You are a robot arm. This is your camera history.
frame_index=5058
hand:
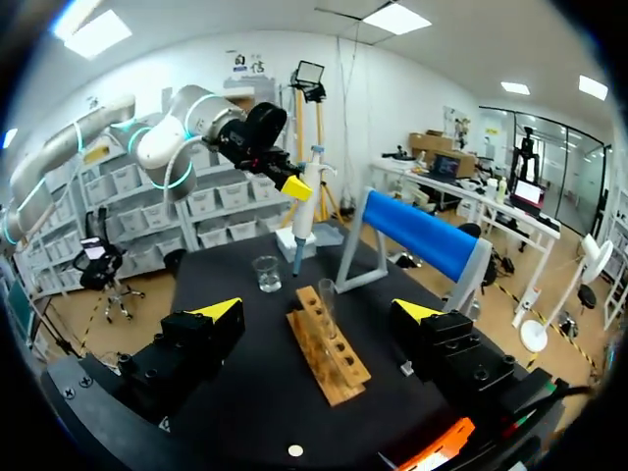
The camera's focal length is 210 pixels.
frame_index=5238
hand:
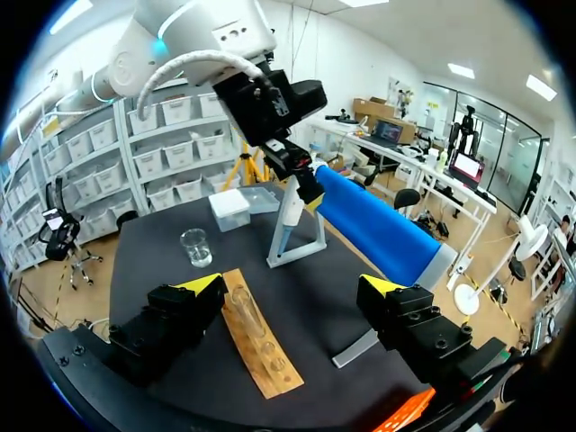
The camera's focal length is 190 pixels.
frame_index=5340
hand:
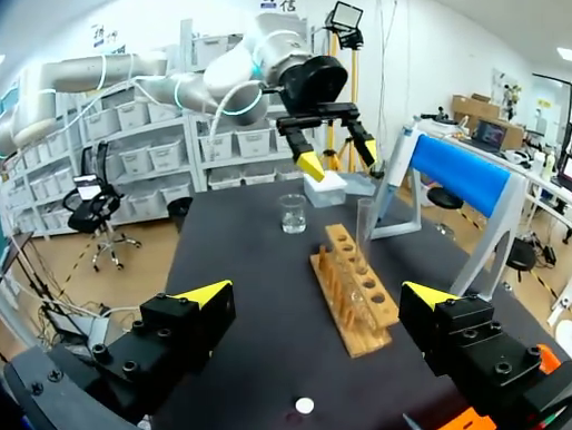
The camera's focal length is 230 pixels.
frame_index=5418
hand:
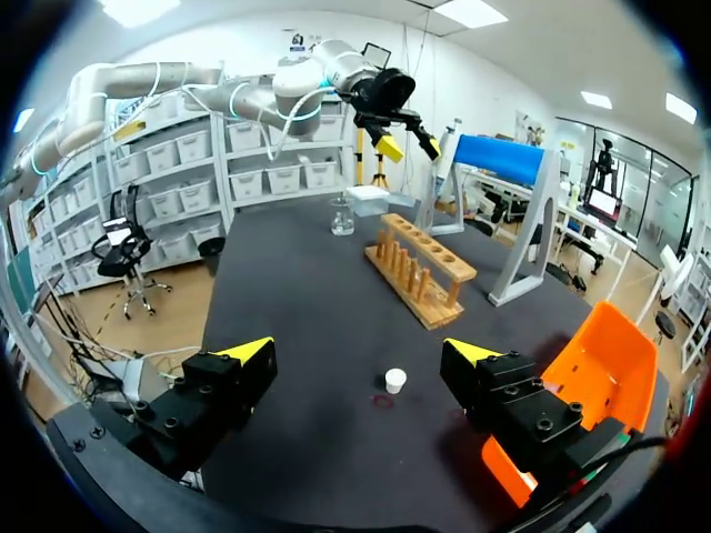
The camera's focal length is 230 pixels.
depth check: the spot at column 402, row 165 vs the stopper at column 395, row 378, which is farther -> The spot at column 402, row 165.
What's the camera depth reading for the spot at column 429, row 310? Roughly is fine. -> 1 foot.
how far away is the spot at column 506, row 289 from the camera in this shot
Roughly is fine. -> 1 foot.
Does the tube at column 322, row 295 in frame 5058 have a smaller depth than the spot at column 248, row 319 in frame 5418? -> Yes.
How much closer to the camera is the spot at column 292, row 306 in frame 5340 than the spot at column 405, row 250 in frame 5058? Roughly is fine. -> 5 feet.
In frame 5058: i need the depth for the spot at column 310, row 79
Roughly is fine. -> 5 feet.
